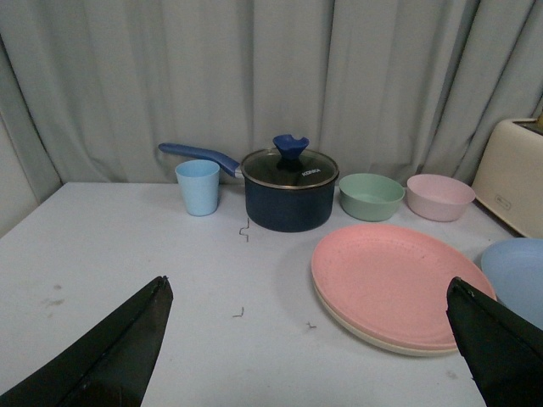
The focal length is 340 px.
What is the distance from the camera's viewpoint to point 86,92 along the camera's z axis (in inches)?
23.44

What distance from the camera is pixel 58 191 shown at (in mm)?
695

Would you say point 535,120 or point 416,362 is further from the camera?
point 535,120

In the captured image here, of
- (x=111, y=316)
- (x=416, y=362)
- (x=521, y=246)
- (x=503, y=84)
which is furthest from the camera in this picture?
(x=503, y=84)

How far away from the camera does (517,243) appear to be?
20.38 inches

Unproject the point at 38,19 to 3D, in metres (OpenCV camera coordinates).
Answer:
(-0.360, -0.293, 0.520)

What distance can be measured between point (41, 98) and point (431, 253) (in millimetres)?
701

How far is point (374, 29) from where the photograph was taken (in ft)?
1.745

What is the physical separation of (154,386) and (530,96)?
0.743 metres

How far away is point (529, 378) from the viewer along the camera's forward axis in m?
0.072

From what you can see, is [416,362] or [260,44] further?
[260,44]

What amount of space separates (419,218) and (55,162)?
72.0 centimetres

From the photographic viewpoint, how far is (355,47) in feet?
1.791

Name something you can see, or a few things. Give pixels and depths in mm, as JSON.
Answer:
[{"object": "pink plate", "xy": [394, 280], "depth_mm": 464}]

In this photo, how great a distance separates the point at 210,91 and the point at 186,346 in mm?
416

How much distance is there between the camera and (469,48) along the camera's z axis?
0.564 m

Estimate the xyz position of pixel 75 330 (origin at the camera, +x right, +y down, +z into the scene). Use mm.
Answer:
(-231, 144, 396)

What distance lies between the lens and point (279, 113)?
0.615 metres
